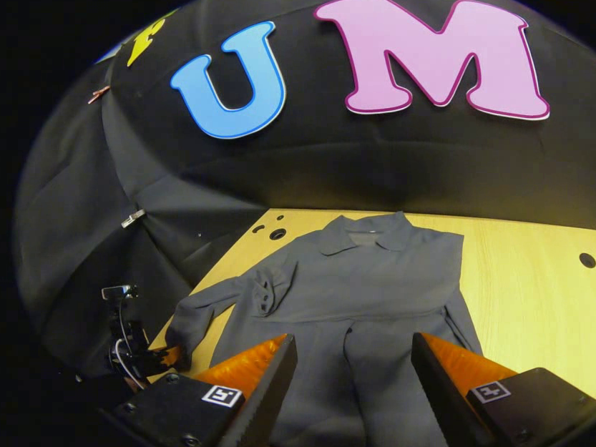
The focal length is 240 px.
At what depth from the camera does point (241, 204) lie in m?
0.869

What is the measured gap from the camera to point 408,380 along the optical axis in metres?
0.223

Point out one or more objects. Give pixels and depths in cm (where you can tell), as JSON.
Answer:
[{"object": "small clip", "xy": [132, 217]}, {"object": "garment", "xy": [364, 293], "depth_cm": 39.2}]

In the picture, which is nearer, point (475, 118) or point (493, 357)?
point (493, 357)

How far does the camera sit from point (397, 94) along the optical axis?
310 millimetres

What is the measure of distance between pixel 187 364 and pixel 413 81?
29.23 inches

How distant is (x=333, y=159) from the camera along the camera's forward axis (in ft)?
1.660

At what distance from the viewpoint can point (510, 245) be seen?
35.4 cm

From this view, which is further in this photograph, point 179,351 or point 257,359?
point 179,351

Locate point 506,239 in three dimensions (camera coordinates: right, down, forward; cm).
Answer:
(48.4, 3.1, 37.3)

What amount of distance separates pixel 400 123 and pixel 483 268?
1.213 ft

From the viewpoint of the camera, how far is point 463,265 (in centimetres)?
37.2

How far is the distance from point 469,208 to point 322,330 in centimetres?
47.2

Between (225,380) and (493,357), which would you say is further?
(493,357)

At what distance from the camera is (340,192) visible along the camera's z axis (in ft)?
1.993

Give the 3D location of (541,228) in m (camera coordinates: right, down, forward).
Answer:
(0.612, -0.004, 0.340)

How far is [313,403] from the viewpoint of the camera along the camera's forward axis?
0.786 feet

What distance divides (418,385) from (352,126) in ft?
1.702
